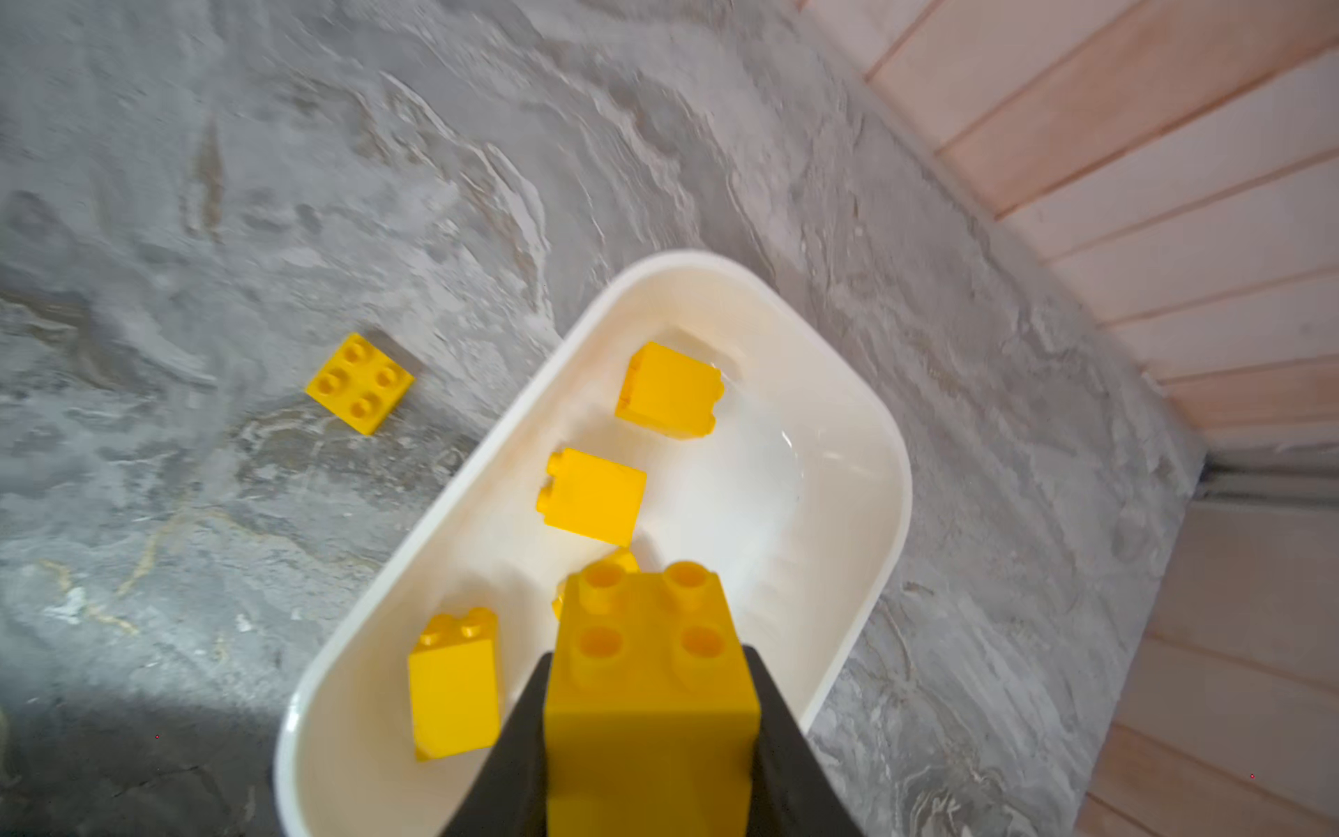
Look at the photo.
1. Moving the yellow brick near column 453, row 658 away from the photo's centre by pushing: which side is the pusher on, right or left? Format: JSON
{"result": "right"}
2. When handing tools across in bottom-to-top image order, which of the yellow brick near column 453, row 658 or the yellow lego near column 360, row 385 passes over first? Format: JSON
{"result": "the yellow brick"}
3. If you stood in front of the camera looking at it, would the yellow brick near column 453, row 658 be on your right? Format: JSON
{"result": "yes"}
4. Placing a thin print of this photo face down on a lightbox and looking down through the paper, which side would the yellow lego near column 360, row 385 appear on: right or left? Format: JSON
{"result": "right"}
